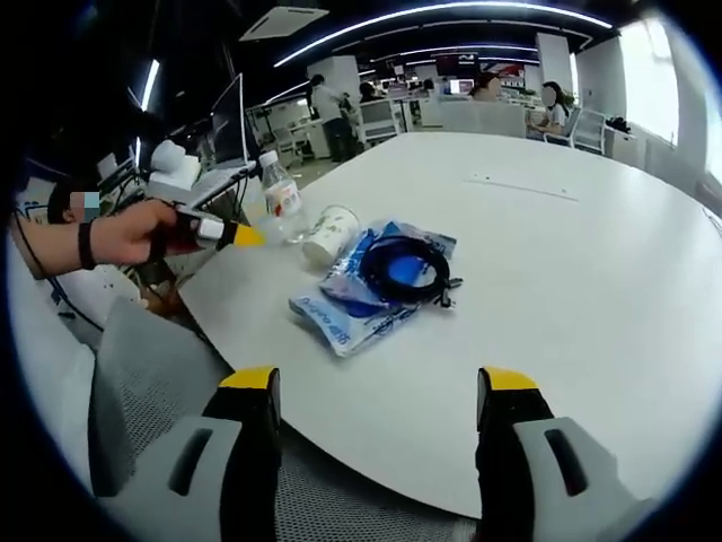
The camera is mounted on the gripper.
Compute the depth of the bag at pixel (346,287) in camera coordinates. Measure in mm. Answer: 271
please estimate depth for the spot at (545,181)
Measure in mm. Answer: 455
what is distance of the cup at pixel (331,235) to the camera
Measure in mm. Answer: 339
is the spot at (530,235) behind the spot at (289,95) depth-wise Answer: nope
